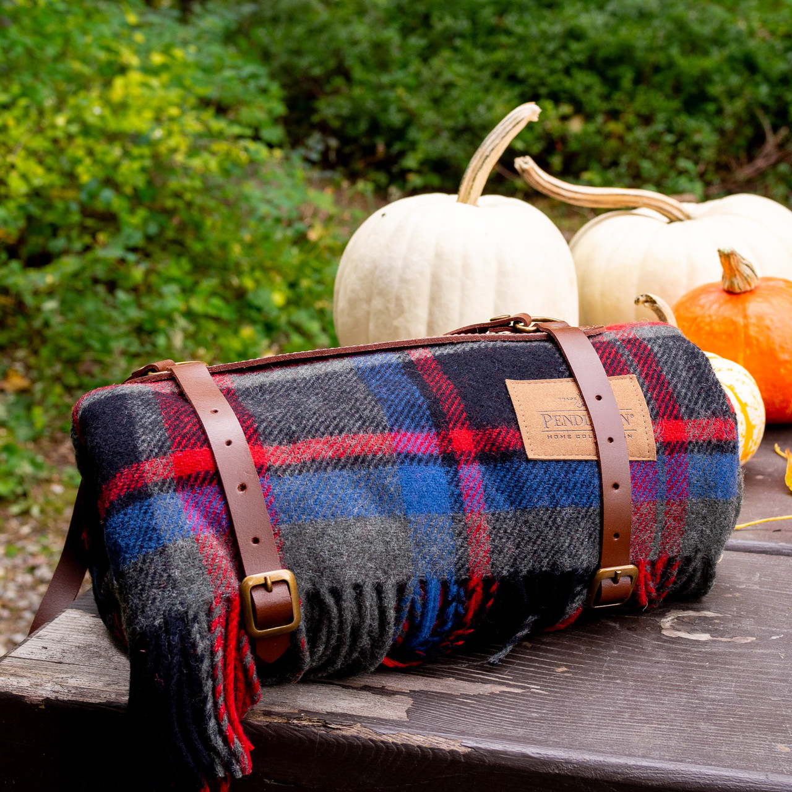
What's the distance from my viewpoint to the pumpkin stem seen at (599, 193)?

In this image, the depth of the pumpkin stem seen at (599, 193) is roughly 1087 mm.

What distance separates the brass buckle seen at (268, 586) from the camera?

From where the picture was taken, the brass buckle seen at (268, 586) is about 580 mm away.

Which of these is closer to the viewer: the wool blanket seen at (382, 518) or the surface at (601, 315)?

From the camera's viewpoint, the closer of the wool blanket seen at (382, 518) and the surface at (601, 315) is the wool blanket seen at (382, 518).

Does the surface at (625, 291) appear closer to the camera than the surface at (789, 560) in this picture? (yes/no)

no

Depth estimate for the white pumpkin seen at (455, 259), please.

The white pumpkin seen at (455, 259) is at a depth of 979 mm.

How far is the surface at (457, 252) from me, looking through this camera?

The surface at (457, 252) sits 979 mm from the camera.

